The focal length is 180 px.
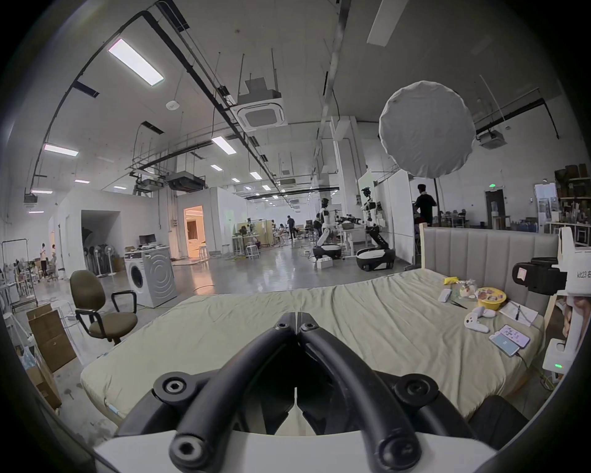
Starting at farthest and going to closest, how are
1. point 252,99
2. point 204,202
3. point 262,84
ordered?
point 204,202 → point 262,84 → point 252,99

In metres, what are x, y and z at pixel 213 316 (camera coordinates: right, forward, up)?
(-0.478, 0.891, -0.466)

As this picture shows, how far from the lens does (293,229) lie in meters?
7.410

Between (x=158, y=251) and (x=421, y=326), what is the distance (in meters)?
2.983

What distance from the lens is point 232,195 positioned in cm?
781.8

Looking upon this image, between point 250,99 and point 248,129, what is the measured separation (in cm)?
87.6

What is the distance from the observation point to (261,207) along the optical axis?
775.7 centimetres

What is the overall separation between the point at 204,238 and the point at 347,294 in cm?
743.5

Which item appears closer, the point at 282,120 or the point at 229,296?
the point at 229,296

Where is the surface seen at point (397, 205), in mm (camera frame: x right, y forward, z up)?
(2023, 3084, 624)

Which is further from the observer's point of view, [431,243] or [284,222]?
[284,222]

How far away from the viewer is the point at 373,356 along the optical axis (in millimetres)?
472

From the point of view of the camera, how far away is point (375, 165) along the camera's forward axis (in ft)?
20.722

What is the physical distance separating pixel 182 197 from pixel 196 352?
8213 millimetres

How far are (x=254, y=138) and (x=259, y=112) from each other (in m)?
4.607

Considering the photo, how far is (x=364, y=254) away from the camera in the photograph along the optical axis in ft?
10.061

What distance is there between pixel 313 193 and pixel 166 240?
267.93 inches

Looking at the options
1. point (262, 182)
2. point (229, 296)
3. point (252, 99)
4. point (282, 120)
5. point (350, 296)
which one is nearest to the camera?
point (350, 296)

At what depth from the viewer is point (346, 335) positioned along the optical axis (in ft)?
2.058

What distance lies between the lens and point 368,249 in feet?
10.373

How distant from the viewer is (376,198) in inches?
175.39

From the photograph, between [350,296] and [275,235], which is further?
[275,235]

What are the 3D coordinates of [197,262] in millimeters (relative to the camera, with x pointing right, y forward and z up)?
(-3540, 5711, -931)
